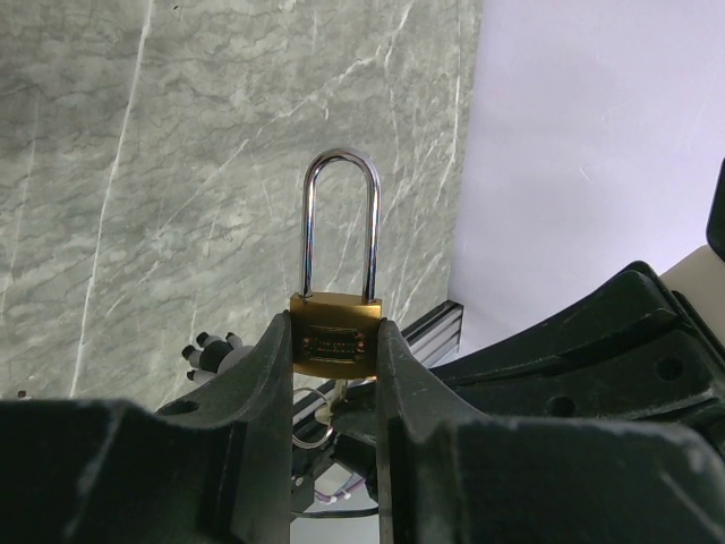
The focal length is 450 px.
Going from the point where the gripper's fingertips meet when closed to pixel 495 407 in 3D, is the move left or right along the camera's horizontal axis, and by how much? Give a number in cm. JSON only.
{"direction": "right", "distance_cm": 5.2}

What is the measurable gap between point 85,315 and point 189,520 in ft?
0.85

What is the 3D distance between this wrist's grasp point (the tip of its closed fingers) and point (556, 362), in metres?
0.08

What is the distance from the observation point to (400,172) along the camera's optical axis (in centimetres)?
47.9

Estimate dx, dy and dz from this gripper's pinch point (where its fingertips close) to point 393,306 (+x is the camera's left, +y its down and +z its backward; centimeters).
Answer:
(-4.7, 2.2, -40.6)

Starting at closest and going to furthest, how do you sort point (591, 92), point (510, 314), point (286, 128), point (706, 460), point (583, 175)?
point (706, 460), point (286, 128), point (591, 92), point (583, 175), point (510, 314)

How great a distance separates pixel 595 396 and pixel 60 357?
283 mm

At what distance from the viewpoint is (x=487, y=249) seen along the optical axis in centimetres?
65.4

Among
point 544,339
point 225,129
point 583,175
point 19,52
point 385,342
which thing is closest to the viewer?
point 385,342

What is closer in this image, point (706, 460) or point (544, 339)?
point (706, 460)

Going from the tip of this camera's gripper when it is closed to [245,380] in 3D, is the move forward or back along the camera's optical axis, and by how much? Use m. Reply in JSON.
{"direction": "back", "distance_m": 0.059}

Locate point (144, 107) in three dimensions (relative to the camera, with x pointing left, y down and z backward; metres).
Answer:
(0.127, -0.098, -0.258)

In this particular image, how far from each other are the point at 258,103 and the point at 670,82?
0.43m

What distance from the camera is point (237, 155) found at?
31.7 cm

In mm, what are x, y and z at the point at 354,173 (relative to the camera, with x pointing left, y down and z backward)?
(7, -96, -421)

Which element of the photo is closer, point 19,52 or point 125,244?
point 19,52

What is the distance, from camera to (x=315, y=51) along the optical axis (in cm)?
34.3

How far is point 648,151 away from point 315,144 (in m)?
0.38

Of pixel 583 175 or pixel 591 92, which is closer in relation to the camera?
pixel 591 92

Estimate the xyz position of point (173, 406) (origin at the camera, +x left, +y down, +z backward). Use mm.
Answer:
(32, 22, -75)

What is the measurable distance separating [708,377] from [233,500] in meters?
0.13

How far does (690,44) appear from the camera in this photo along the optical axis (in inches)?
17.45

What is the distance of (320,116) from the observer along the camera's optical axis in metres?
0.37

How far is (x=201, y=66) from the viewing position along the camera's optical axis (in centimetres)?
27.7

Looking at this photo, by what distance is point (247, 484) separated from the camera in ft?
0.22

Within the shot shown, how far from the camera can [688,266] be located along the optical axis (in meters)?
0.16
